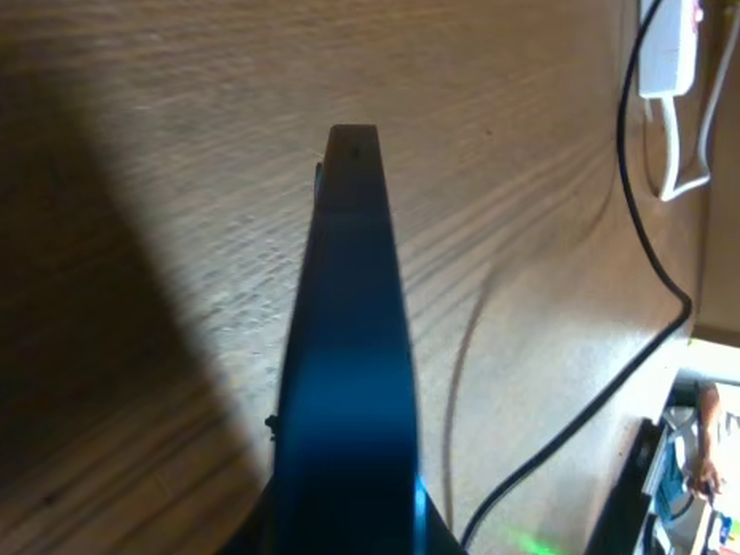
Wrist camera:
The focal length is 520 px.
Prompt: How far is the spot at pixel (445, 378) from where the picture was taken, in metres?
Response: 0.205 metres.

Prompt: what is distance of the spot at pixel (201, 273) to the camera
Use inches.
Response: 4.6 inches.

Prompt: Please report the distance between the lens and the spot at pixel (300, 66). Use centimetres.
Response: 13.1 centimetres.

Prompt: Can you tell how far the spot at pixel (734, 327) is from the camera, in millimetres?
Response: 759 millimetres.

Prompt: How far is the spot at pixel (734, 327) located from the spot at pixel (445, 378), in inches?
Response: 29.4 inches.

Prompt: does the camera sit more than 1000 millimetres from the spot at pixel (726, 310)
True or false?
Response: False.

